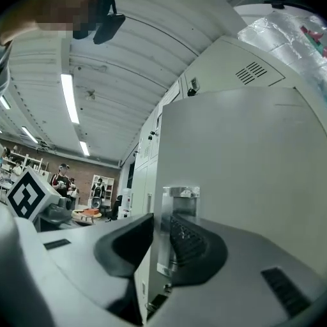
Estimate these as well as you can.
Q1. Tell me the depth offset from the metal handle @ [179, 208] to pixel [108, 190]. (in metres) Format: JSON
A1. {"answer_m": 3.98}

Q2. Not the pixel distance, the real one: how far is pixel [87, 144] from the metal handle @ [179, 208] (metres)? Format: JSON
A2. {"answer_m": 4.27}

Q3. What depth would a depth sensor at the camera report for pixel [110, 141] (metres)? Format: JSON
A3. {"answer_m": 3.08}

